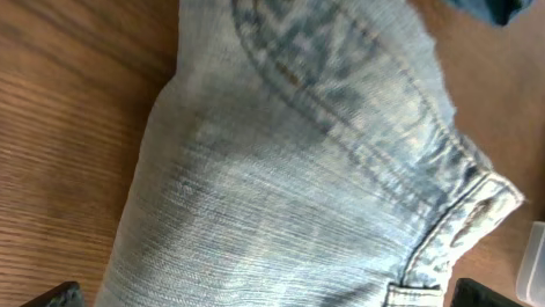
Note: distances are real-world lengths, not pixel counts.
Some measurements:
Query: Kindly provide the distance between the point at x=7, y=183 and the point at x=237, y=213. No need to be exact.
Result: 79 mm
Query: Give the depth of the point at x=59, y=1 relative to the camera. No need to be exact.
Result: 127 mm
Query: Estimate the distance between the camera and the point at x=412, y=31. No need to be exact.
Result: 126 mm
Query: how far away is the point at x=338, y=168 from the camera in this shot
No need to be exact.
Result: 126 mm
